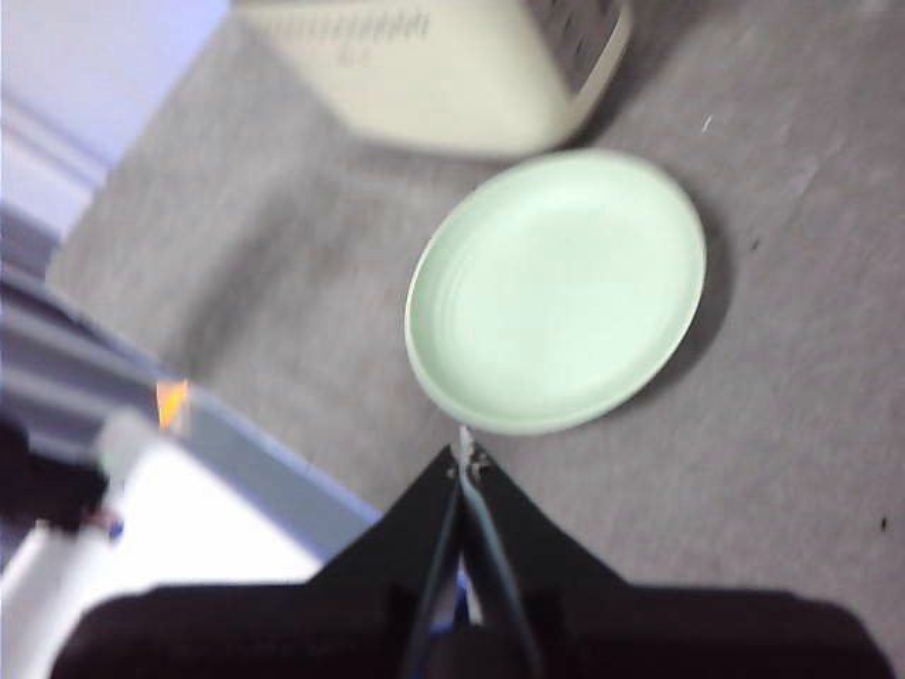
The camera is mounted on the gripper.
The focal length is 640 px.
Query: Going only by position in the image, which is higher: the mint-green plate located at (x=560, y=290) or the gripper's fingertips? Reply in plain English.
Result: In the image, the mint-green plate located at (x=560, y=290) appears higher than the gripper's fingertips.
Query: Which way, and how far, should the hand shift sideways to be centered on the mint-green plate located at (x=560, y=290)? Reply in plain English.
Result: Probably 65 millimeters to the right.
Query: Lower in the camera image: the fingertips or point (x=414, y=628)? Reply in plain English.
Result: In the camera image, point (x=414, y=628) appears lower than the fingertips.
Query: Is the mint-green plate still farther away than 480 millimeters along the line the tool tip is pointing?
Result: No.
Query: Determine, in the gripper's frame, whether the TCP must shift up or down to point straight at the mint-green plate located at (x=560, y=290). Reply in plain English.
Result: It's down in the gripper's frame.
